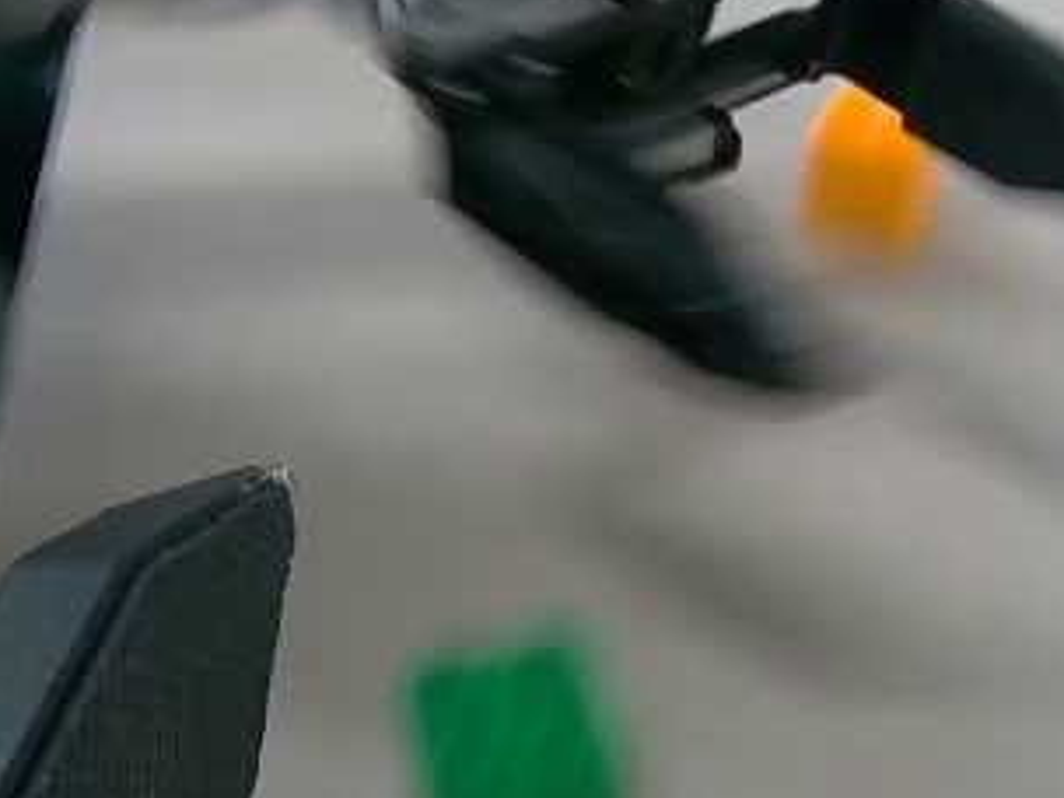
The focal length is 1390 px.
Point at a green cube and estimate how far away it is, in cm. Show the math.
Pixel: (512, 733)
Edges: (425, 797), (622, 765)
Span in pixels = sqrt((622 - 425)^2 + (797 - 765)^2) = 200 px
True span: about 2.7 cm
Distance = focal length * true span / span in pixels = 1390 * 2.7 / 200 = 18.8 cm
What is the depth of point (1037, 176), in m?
0.259
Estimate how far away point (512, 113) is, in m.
0.239
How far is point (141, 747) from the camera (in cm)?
7.3
